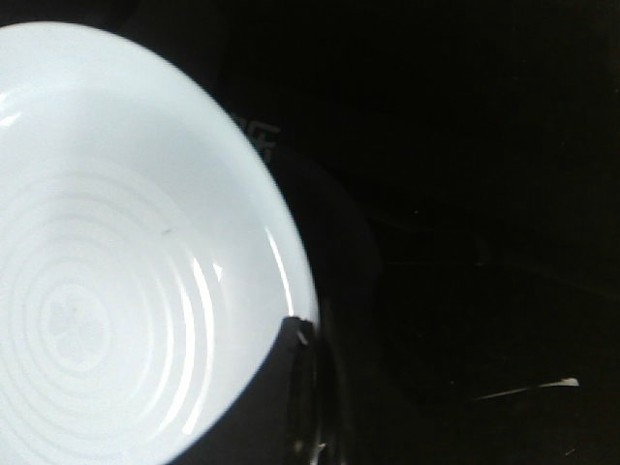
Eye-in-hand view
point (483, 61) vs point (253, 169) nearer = Point (253, 169)
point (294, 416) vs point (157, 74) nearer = Point (294, 416)
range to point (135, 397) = 0.133 metres
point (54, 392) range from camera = 0.134 metres
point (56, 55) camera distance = 0.125 metres
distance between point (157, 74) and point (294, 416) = 0.091 metres
